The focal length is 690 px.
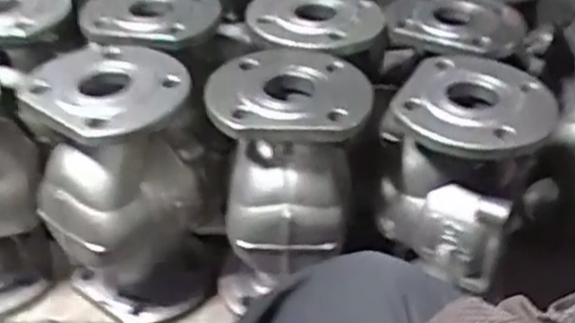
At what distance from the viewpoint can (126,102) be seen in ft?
2.179

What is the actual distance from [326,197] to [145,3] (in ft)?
1.162

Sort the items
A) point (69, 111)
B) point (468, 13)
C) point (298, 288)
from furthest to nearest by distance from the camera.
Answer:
point (468, 13) → point (69, 111) → point (298, 288)

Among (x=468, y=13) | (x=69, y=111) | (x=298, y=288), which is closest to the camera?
(x=298, y=288)

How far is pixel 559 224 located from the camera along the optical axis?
0.855 m

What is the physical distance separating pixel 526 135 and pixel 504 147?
2.2 centimetres

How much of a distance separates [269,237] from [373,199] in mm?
249

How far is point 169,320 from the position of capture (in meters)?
0.804

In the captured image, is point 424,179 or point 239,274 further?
point 239,274

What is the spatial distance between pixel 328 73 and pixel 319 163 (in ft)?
0.310

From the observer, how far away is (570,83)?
0.974 meters

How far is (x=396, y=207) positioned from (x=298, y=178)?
11.6cm

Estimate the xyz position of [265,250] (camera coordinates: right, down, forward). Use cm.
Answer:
(-2.2, 9.1, 70.5)

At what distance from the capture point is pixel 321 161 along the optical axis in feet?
2.142

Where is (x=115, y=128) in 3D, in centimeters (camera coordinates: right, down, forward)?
(-15.6, -3.0, 62.9)

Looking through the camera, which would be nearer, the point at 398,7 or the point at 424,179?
the point at 424,179

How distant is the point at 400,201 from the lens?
0.701 m

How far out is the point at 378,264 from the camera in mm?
502

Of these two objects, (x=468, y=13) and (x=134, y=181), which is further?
(x=468, y=13)

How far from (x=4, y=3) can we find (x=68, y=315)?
37.2 cm

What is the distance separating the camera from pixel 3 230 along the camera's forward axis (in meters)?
0.776

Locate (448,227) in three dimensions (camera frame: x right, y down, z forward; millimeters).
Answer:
(160, 65, 682)

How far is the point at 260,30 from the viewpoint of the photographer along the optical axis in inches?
28.81
